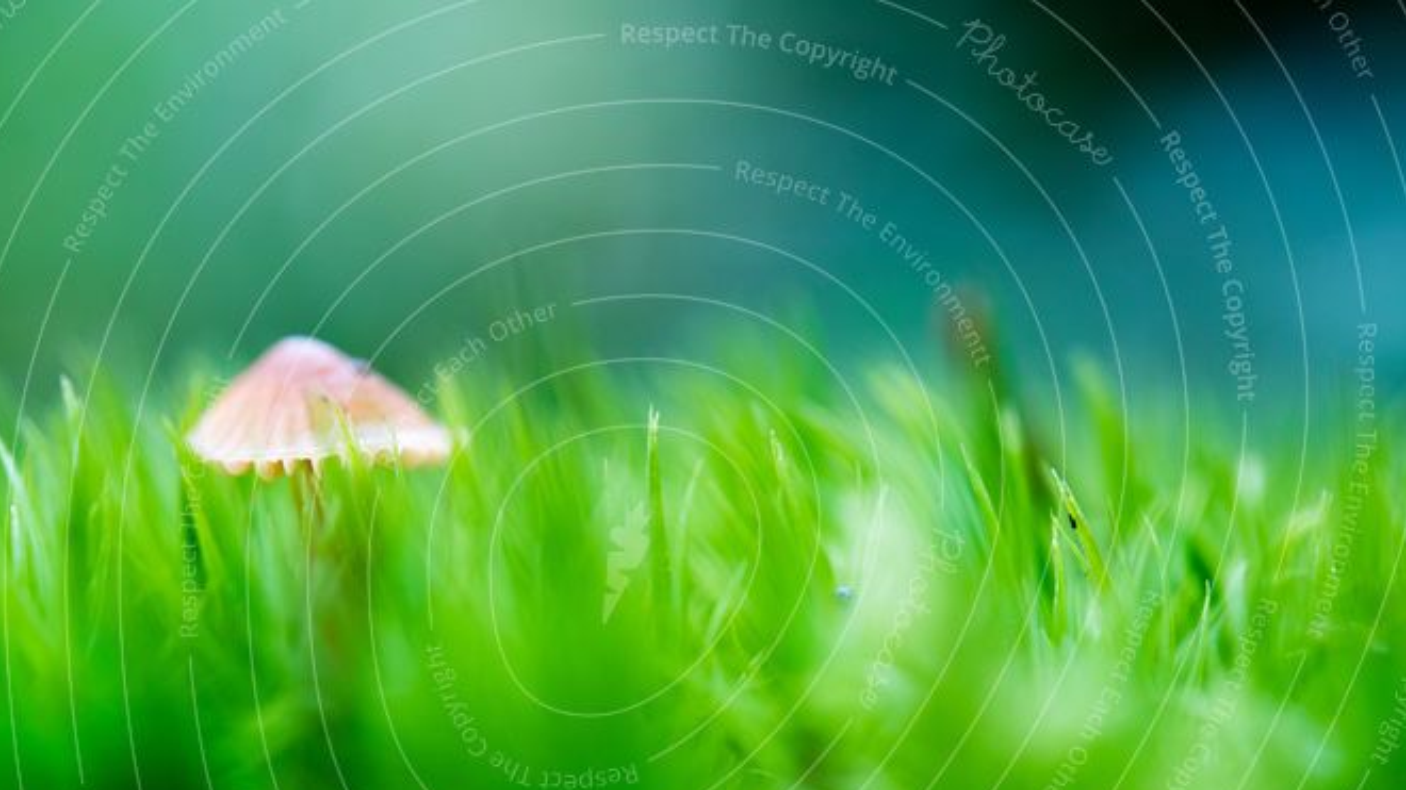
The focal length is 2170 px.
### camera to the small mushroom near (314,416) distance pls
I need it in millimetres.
104 millimetres

